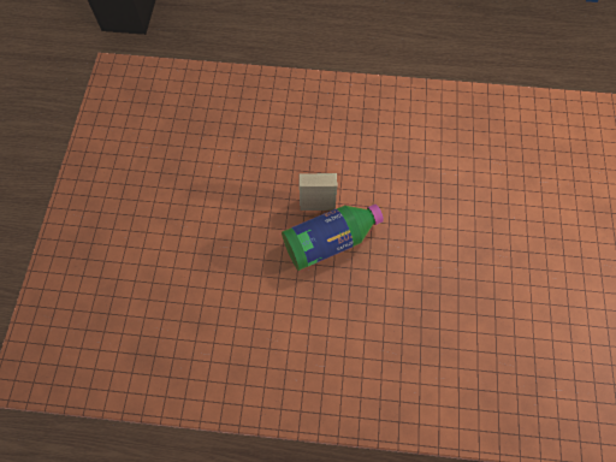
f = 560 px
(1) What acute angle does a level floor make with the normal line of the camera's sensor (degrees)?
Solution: 66
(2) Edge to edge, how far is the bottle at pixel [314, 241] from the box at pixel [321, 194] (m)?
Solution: 0.014
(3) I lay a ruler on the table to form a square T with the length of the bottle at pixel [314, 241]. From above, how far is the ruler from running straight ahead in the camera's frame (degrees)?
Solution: 25
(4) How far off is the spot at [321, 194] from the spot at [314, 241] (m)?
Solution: 0.080
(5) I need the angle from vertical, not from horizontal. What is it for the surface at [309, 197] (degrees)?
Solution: 0
